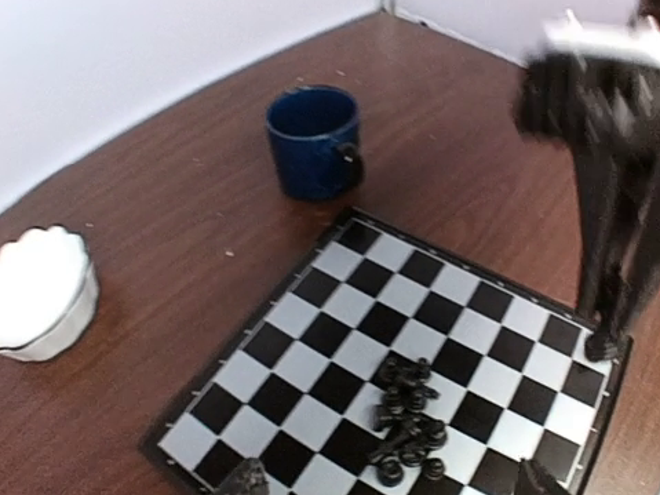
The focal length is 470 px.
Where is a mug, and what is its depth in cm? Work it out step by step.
Location: (314, 119)
Edges: (270, 146), (358, 139)
Size in pixels = √((358 − 270)² + (146 − 139)²) = 88 px
Real size ≈ 8.1 cm
Depth = focal length × real size / size in pixels = 470 × 8.1 / 88 = 43.3 cm
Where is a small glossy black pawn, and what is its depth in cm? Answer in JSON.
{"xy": [392, 472], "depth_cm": 27.6}
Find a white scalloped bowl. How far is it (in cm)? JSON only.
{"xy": [33, 302], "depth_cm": 35.4}
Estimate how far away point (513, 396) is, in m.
0.316
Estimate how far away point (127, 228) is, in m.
0.431
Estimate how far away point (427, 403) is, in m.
0.313
